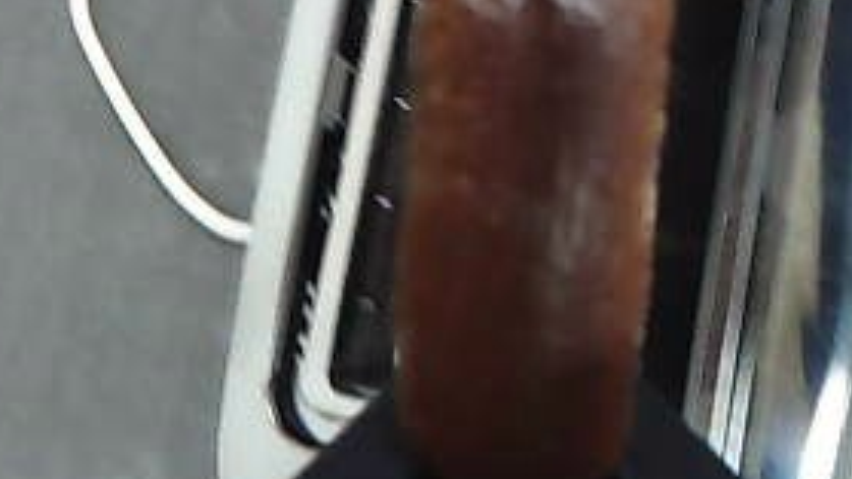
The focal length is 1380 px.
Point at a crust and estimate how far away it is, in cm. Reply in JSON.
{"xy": [535, 120], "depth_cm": 8.8}
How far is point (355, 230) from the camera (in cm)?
33.6
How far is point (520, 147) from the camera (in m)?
0.088
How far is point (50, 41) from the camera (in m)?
0.648
